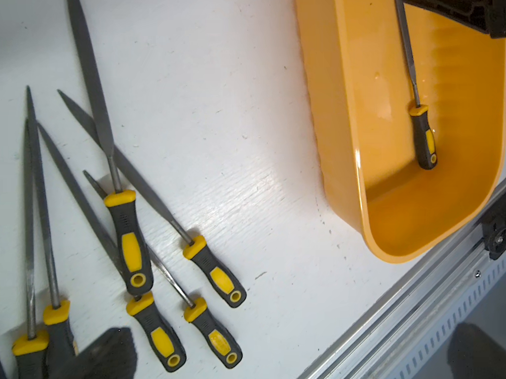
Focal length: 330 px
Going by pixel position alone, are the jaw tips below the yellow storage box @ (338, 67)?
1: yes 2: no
1

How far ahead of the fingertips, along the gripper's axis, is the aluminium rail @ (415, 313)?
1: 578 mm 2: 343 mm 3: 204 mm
3

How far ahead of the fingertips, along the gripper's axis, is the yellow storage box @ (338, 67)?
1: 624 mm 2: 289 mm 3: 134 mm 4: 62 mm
3

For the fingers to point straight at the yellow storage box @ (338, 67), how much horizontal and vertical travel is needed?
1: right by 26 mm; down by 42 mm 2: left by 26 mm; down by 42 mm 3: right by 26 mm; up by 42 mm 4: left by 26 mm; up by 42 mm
3

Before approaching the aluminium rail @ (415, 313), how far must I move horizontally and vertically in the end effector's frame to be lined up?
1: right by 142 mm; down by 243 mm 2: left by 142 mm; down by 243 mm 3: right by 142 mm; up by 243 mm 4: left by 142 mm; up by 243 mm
1

